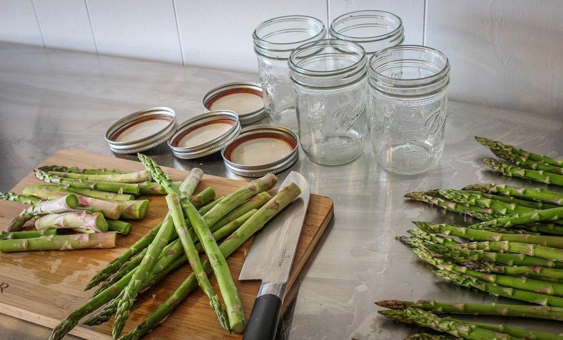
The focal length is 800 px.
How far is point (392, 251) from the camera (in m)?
0.765
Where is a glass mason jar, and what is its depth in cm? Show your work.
Pixel: (408, 107)
Opposite edges: (407, 174), (409, 45)
Size in the image = sqrt((409 - 407)^2 + (174 - 45)^2) = 129 px
True size ≈ 13.4 cm
Distance from the camera = focal length * true size / size in the image = 800 * 13.4 / 129 = 83.1 cm
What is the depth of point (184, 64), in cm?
114.3
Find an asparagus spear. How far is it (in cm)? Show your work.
Pixel: (208, 248)
Opposite edges: (140, 153), (245, 327)
Size in the image = sqrt((245 - 140)^2 + (327 - 153)^2) = 203 px
True size ≈ 19.0 cm
Distance from the camera = focal length * true size / size in the image = 800 * 19.0 / 203 = 74.9 cm
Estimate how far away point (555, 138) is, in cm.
86.6
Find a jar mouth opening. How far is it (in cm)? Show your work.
Pixel: (420, 61)
Opposite edges: (368, 64), (449, 64)
Size in the image = 449 - 368 = 81 px
True size ≈ 8.3 cm
Distance from the camera = focal length * true size / size in the image = 800 * 8.3 / 81 = 82.0 cm
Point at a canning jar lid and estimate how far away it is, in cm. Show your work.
Pixel: (261, 150)
Opposite edges: (223, 159), (297, 142)
Size in the image = sqrt((297 - 223)^2 + (159 - 142)^2) = 76 px
True size ≈ 8.7 cm
Distance from the camera = focal length * true size / size in the image = 800 * 8.7 / 76 = 91.6 cm
